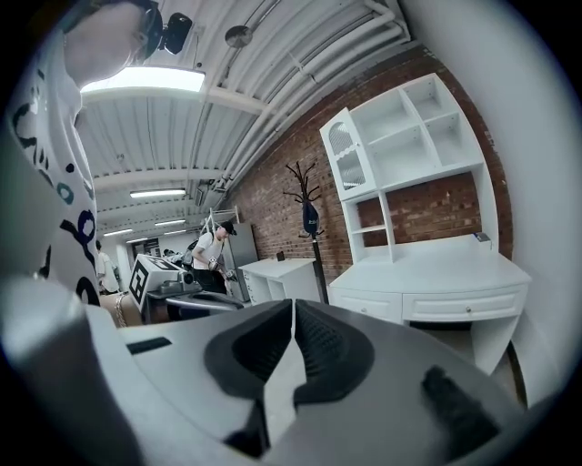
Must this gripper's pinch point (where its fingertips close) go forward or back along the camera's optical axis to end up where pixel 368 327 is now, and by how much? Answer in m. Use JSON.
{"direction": "back", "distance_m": 0.046}

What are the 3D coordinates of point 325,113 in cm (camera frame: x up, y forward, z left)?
(132.2, 124.5, -37.2)

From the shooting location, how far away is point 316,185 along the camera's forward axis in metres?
1.511

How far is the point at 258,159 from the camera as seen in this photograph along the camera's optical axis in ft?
7.758

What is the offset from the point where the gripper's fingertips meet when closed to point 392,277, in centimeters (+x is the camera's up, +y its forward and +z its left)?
(-20.3, 52.1, -55.4)

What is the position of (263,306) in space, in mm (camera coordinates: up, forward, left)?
(-60, 98, 23)

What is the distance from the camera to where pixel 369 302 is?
1.956 ft

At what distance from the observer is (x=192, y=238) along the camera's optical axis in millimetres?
4513

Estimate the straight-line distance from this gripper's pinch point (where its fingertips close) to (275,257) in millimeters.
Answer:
2316

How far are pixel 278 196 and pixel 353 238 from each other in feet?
4.572

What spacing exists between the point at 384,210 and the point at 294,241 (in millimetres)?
1331

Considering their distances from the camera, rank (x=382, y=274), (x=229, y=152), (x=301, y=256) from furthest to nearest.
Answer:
(x=229, y=152) → (x=301, y=256) → (x=382, y=274)

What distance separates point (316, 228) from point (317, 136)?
1.072m

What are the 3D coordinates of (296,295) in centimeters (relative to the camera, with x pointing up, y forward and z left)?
(-67.3, 133.7, -4.0)

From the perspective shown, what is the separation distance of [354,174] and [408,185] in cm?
42.1

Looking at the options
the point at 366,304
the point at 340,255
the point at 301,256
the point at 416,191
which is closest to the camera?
the point at 366,304

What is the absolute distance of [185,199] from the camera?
3692 mm

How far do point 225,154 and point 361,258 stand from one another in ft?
10.034

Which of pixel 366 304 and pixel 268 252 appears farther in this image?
pixel 268 252

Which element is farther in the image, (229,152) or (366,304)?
(229,152)

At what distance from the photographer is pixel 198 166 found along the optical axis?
257.3cm

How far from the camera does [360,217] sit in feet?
3.920

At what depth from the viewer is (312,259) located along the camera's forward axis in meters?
1.623

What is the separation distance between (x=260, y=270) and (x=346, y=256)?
102.3cm

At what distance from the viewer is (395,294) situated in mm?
498

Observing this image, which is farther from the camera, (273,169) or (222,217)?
(222,217)

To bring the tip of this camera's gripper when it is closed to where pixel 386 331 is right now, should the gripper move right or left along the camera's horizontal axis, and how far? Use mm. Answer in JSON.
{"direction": "right", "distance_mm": 56}
